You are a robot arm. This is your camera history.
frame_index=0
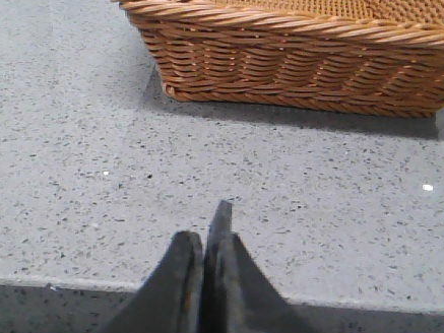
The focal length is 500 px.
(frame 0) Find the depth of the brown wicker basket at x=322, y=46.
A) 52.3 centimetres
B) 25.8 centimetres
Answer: B
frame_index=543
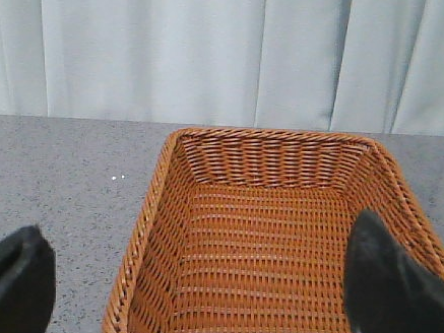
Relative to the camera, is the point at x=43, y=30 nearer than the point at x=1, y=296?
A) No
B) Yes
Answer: A
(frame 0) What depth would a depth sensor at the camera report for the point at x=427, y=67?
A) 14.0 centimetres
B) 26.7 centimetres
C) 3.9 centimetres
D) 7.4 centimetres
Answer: B
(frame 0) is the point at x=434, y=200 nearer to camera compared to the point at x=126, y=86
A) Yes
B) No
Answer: A
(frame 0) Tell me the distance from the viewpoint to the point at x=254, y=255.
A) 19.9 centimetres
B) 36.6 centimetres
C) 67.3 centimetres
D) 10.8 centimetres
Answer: A
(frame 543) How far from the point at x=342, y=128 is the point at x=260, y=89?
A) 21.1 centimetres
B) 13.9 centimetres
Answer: B
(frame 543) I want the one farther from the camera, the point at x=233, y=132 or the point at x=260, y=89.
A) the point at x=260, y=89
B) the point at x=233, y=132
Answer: A
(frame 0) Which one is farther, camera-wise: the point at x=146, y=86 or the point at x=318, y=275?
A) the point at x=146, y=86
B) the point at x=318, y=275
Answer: A
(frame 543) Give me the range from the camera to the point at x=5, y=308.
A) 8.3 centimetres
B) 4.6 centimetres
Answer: A
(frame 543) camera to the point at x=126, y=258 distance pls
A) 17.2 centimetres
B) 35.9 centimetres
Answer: B
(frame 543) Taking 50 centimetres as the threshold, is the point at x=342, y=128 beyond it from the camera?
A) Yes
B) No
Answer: A
